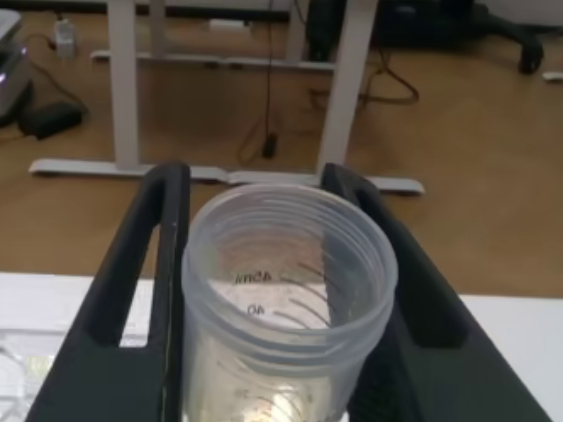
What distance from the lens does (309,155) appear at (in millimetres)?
1870

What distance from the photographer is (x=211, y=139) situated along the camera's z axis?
1.881 meters

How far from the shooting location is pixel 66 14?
111.84 inches

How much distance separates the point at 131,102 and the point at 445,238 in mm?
943

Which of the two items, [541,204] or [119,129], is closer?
[119,129]

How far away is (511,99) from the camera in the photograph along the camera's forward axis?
2.460 meters

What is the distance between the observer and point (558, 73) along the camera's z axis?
272.4cm

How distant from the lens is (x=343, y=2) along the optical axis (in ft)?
8.492

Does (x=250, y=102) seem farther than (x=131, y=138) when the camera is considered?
Yes

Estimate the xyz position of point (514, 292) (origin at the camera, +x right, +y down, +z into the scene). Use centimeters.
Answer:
(56.8, 20.1, 143.6)

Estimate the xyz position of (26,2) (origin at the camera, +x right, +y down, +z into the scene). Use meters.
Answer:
(-1.389, -1.137, 2.828)

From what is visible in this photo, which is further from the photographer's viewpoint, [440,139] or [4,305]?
[440,139]

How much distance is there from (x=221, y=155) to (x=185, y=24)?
4.524 ft

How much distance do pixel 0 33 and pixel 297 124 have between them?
42.34 inches

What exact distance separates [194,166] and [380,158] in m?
0.639

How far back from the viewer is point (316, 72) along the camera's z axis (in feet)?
8.110

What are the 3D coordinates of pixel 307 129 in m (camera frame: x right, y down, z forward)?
(0.088, -0.294, 2.019)

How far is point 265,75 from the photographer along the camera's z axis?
7.854 ft

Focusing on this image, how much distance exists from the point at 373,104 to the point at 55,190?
131.0 centimetres

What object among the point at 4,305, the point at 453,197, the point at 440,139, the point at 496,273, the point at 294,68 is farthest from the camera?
the point at 294,68

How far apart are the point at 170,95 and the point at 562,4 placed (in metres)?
2.338

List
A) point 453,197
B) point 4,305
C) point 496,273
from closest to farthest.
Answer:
point 4,305 → point 496,273 → point 453,197

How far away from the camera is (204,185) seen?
1.647 meters
